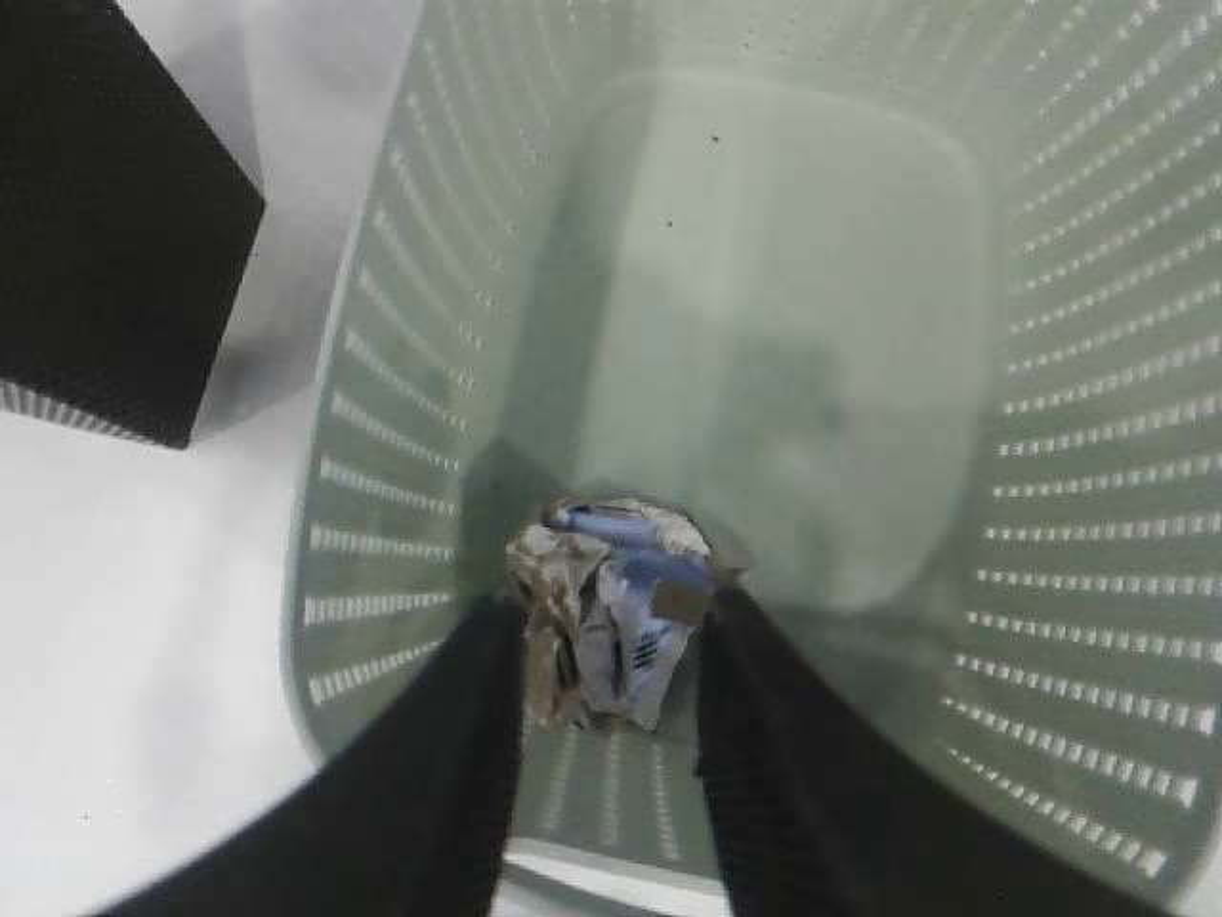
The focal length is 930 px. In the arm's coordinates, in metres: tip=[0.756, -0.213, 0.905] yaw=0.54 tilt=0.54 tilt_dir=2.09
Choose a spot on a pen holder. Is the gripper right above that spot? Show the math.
Pen holder: at (105, 213)
Spot straight below the gripper: (595, 580)
Error right in the image ≈ -0.093 m
Error up in the image ≈ 0.072 m
Image right, in the arm's axes = (cos(yaw), sin(yaw)) = (cos(0.54), sin(0.54)) = (0.858, 0.514)
Image up, in the arm's axes = (-sin(yaw), cos(yaw)) = (-0.514, 0.858)
Move = error right × image right + error up × image up = -0.093 × (0.858, 0.514) + 0.072 × (-0.514, 0.858) = (-0.117, 0.014) m
Goal = tip + move = (0.756, -0.213) + (-0.117, 0.014) = (0.639, -0.199) m
Length of the move = √((-0.117)² + 0.014²) = 0.118 m
Lined up (within 0.02 m)? 0.118 ≥ 0.02, so no
